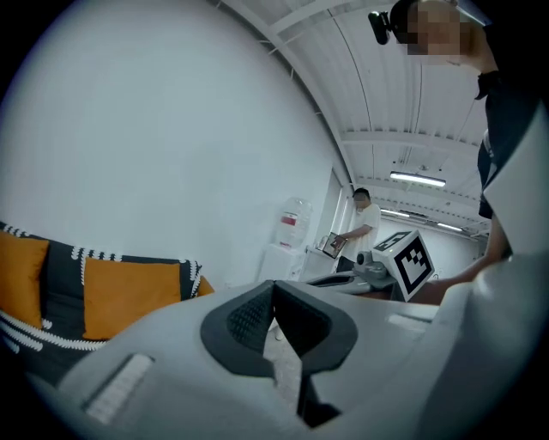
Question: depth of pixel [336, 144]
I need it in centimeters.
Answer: 235.4 centimeters, roughly.

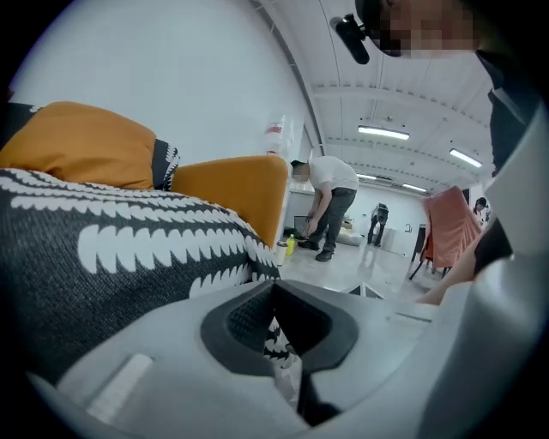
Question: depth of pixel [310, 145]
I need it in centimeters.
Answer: 335.2 centimeters, roughly.

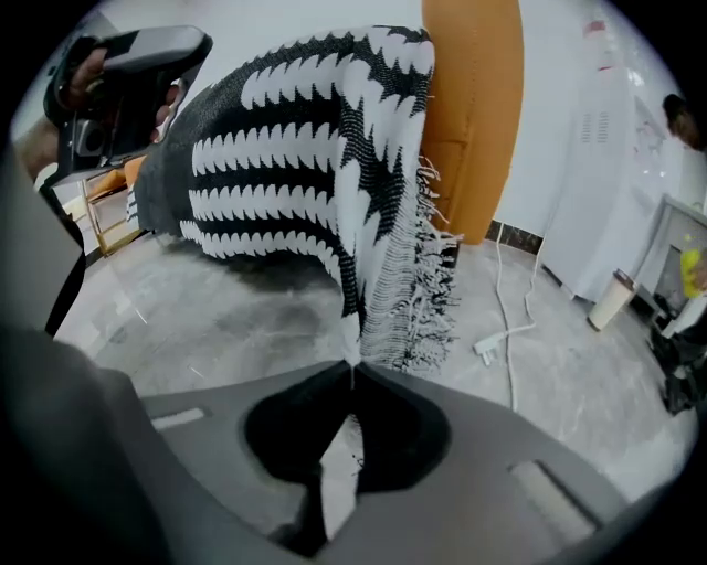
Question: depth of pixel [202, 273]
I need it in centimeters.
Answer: 34.1 centimeters, roughly.

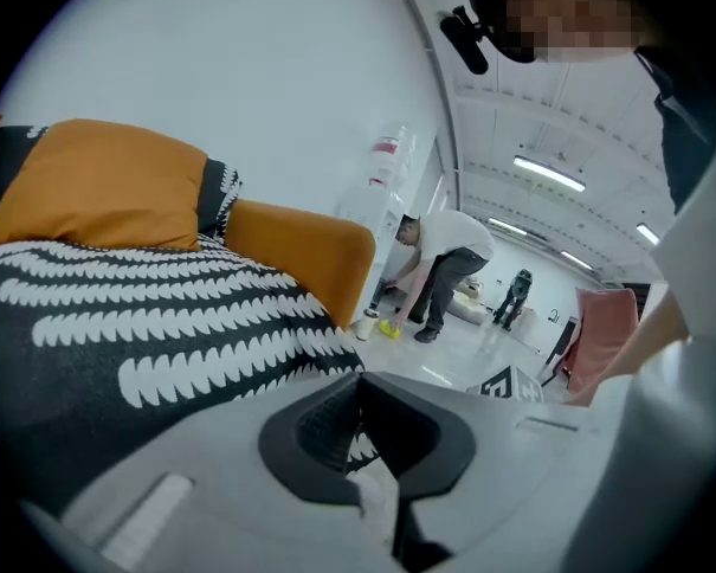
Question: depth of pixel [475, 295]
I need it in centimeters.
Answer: 355.2 centimeters, roughly.

